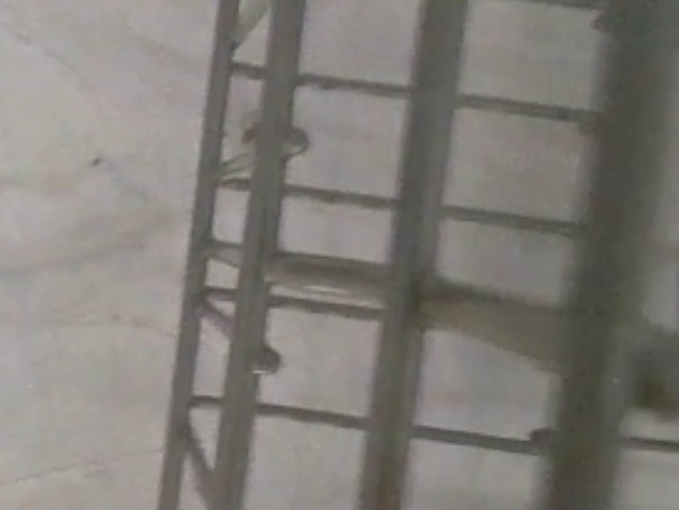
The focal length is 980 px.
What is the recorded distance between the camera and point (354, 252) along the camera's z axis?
0.300m

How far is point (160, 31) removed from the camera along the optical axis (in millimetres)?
287

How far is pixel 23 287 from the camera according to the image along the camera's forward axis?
0.279m

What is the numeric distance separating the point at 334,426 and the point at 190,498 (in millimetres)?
49

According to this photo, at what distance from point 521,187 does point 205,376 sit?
0.378 ft

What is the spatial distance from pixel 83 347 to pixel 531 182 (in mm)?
147

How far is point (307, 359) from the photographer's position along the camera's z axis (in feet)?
0.975

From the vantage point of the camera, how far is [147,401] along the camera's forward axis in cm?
28.7

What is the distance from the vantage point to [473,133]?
309 millimetres

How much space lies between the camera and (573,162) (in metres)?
0.316

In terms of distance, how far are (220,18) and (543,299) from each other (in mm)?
131

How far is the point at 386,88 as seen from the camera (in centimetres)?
30.0

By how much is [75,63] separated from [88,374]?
90 mm

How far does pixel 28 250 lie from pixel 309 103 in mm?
94

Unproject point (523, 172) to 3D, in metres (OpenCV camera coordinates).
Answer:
(0.058, -0.026, 0.313)

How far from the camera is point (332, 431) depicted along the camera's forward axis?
0.299 meters

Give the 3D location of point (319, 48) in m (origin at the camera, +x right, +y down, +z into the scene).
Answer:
(-0.006, -0.062, 0.297)

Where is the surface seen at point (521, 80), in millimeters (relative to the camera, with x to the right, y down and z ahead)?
(57, -54, 312)
